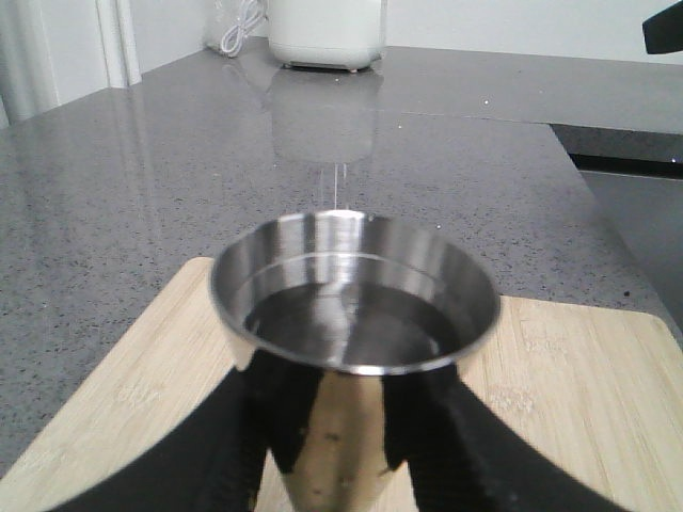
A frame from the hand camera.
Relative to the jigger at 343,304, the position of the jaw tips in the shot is lower.
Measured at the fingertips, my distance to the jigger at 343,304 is 1.8 centimetres.
